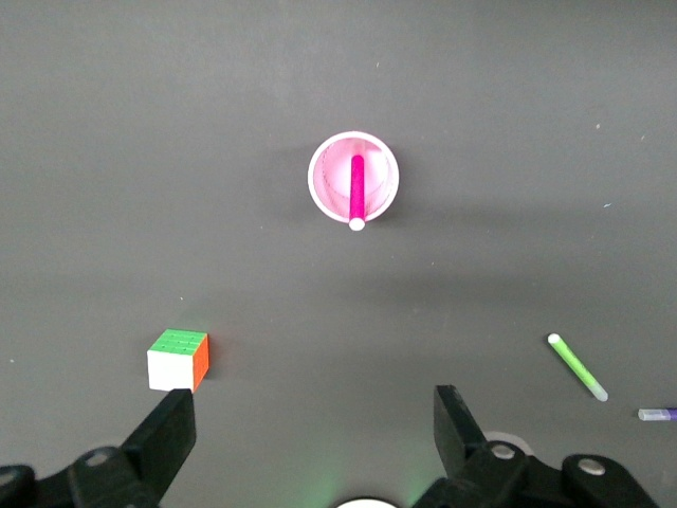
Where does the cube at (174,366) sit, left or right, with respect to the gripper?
left
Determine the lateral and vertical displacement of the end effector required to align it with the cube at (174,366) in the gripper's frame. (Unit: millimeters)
left: 211 millimeters and down: 113 millimeters
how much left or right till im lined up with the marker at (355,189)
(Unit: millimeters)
right: 24 millimeters
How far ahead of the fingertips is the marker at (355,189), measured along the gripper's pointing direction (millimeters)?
261 millimeters
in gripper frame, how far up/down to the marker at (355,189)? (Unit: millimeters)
up: 109 millimeters
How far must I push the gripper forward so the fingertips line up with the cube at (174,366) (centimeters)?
36.4 centimeters
